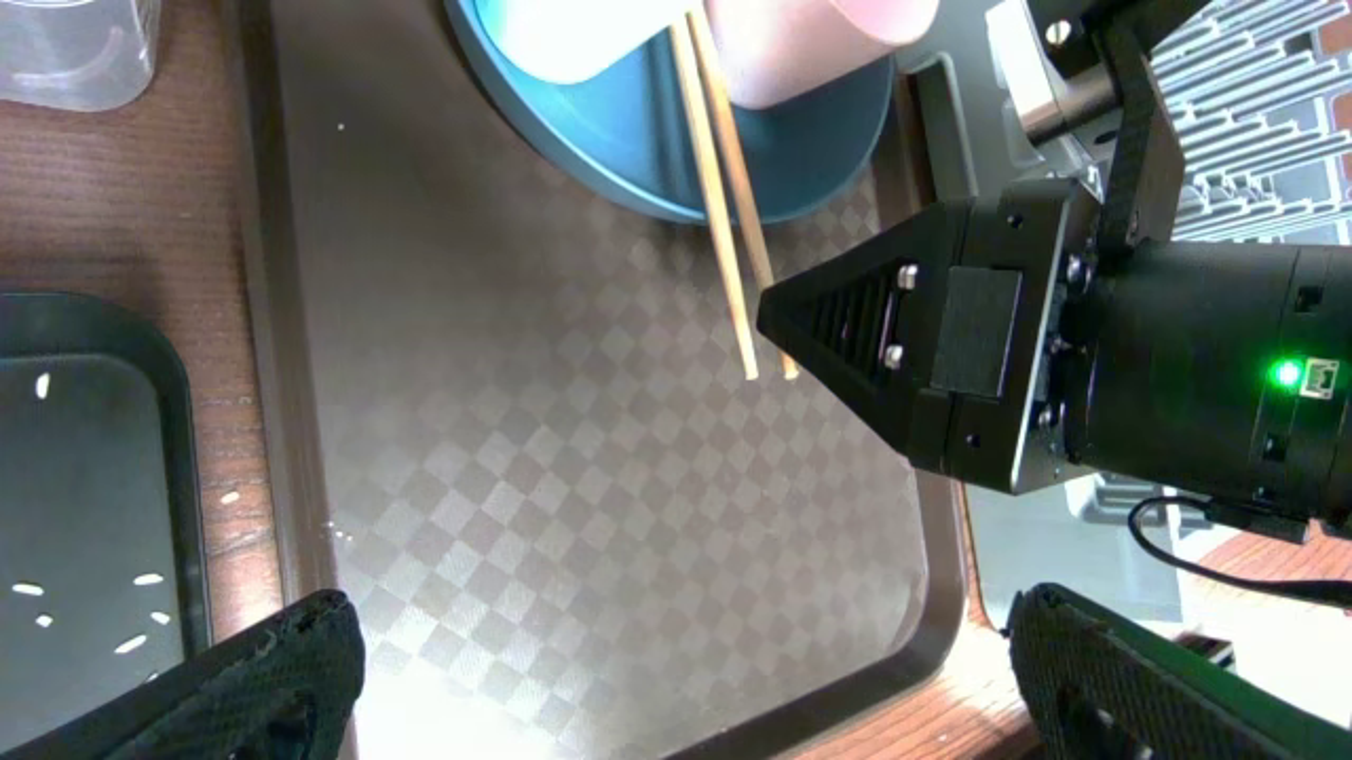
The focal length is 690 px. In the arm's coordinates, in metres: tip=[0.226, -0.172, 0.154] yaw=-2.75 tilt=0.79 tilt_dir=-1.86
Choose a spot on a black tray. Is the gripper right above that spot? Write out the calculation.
Black tray: at (100, 526)
Where the gripper would land: (419, 532)
Gap right in the image ≈ -0.084 m
Gap up in the image ≈ 0.004 m
Image right, in the arm's axes = (cos(yaw), sin(yaw)) = (cos(-2.75), sin(-2.75)) = (-0.924, -0.382)
Image up, in the arm's axes = (-sin(yaw), cos(yaw)) = (0.382, -0.924)
Move = gap right * image right + gap up * image up = -0.084 * (-0.924, -0.382) + 0.004 * (0.382, -0.924) = (0.079, 0.028) m
New position = tip + move = (0.226, -0.172) + (0.079, 0.028) = (0.305, -0.144) m
Length of the move = sqrt(0.079^2 + 0.028^2) = 0.084 m
Lined up (within 0.02 m)? 0.084 >= 0.02, so no
